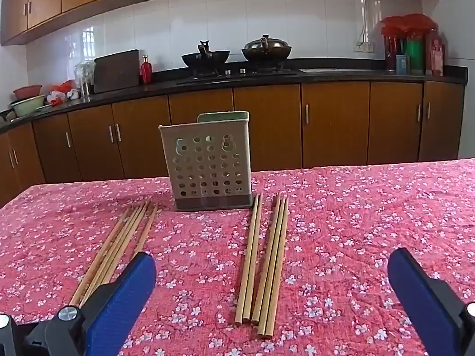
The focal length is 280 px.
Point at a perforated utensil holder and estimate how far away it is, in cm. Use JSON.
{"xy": [208, 153], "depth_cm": 40.5}
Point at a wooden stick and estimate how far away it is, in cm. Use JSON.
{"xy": [98, 259], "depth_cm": 31.0}
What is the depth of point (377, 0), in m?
1.836
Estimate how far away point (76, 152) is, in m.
1.560
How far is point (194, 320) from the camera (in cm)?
23.5
